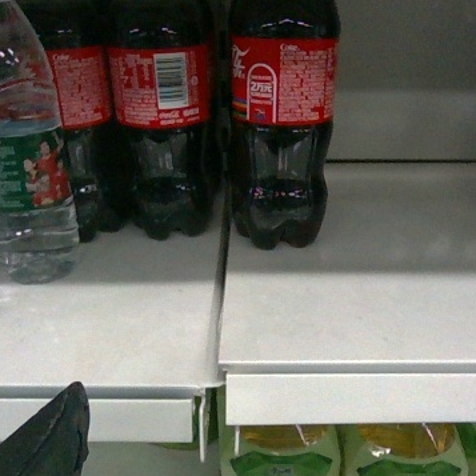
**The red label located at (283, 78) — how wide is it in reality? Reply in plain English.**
The true width of the red label located at (283, 78) is 7.5 cm.

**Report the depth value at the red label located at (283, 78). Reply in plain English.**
The distance from the camera to the red label located at (283, 78) is 37.5 cm.

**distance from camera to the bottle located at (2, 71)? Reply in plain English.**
From the viewpoint of this photo, the bottle located at (2, 71) is 33.9 cm away.

